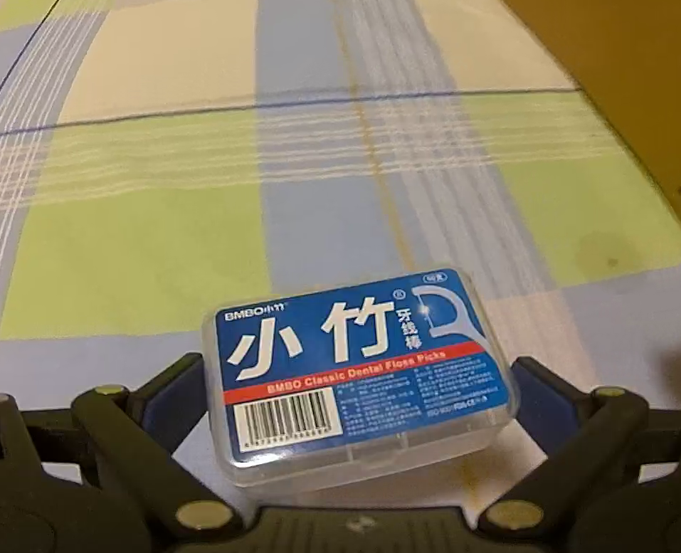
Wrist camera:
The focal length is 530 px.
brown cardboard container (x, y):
not in frame
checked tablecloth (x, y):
144,181
